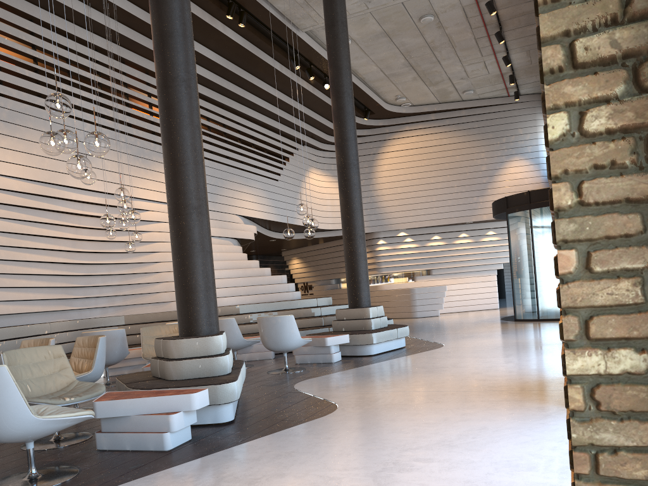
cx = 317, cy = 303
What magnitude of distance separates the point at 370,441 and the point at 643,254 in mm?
2567

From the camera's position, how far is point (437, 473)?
295 centimetres

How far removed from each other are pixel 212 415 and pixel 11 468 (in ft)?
4.79

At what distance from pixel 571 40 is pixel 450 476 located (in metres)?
2.14

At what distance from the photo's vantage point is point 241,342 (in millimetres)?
8147

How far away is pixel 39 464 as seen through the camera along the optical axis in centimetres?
384

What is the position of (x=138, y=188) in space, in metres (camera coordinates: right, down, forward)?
(-3.05, -1.97, 9.53)

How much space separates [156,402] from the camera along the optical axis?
13.1ft

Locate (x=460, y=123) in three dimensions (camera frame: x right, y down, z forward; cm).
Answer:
(416, -526, 1627)

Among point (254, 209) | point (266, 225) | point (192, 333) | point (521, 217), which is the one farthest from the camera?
point (266, 225)

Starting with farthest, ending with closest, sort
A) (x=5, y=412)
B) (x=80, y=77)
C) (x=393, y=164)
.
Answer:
1. (x=393, y=164)
2. (x=80, y=77)
3. (x=5, y=412)

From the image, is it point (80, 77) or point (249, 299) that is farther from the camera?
point (249, 299)

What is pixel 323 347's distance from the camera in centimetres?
802

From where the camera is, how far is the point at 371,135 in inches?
659

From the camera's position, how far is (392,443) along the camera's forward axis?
3582 mm

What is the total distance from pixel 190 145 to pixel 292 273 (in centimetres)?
1613

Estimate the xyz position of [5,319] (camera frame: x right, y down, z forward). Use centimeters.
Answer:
(-430, 23, 768)

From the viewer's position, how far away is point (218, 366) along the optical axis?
4885 mm

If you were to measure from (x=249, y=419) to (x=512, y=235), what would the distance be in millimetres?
9342

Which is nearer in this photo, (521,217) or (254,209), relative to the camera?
(521,217)

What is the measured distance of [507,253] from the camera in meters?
17.6

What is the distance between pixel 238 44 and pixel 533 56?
721 cm

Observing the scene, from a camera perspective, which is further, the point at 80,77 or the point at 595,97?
the point at 80,77
